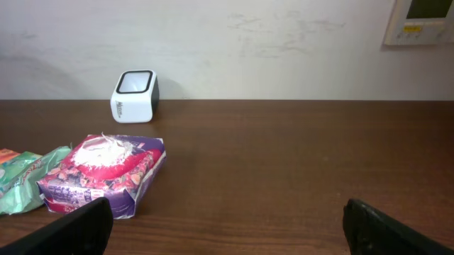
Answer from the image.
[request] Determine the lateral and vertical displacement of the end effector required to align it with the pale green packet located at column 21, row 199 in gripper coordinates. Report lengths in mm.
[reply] 253 to the left and 128 down
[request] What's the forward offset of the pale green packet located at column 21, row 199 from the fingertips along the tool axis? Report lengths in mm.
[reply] 146
